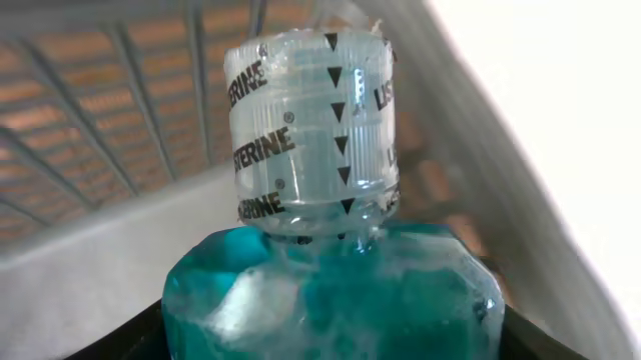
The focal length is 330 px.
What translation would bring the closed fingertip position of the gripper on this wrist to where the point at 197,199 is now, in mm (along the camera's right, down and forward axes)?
(-134, -13, 255)

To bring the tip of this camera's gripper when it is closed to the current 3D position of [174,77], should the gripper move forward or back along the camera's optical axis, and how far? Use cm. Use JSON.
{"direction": "forward", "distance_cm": 10.4}

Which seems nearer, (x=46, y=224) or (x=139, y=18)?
(x=139, y=18)

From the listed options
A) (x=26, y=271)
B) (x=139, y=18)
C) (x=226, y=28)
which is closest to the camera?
(x=139, y=18)

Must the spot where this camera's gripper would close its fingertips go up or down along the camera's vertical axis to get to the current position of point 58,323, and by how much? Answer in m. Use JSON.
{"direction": "down", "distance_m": 0.092}

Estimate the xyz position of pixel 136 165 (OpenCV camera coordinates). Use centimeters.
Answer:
(-15.4, -1.2, 26.7)

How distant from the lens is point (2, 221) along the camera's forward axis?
24.4cm

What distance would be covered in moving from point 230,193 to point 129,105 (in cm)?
17.3

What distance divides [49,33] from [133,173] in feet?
0.513

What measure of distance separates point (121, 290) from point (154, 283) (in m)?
0.028

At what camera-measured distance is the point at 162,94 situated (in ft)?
0.684

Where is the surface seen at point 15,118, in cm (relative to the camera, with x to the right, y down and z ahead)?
(-16.1, -3.2, 16.8)

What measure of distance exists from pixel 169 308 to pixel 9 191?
23.7 cm

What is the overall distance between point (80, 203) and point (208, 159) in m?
0.113

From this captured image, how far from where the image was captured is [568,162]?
1.360 ft

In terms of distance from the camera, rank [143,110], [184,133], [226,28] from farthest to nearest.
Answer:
[184,133] → [143,110] → [226,28]

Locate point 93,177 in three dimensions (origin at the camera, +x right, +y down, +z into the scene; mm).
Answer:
(-180, -2, 253)

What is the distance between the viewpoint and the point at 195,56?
0.193 meters

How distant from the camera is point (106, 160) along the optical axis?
0.242 metres

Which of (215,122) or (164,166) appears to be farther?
(164,166)

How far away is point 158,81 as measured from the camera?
0.642 feet

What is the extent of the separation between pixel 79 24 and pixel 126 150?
11.9 cm

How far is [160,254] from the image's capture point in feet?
1.060

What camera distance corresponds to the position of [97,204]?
0.292 m

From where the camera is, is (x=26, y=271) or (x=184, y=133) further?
(x=26, y=271)

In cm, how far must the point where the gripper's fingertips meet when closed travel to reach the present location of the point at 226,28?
16.0

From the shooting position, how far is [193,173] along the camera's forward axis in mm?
334
